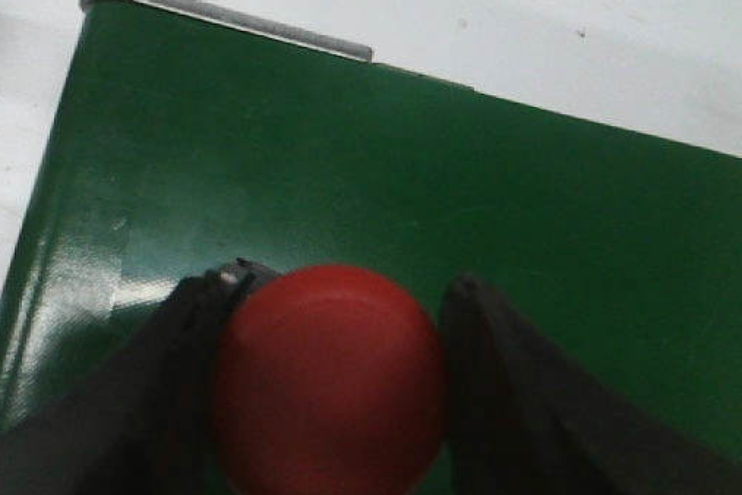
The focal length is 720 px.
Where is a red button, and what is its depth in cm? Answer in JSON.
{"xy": [330, 387], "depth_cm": 11.0}
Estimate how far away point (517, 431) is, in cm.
8.7
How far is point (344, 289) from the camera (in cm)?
11.7
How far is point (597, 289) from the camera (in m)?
0.205
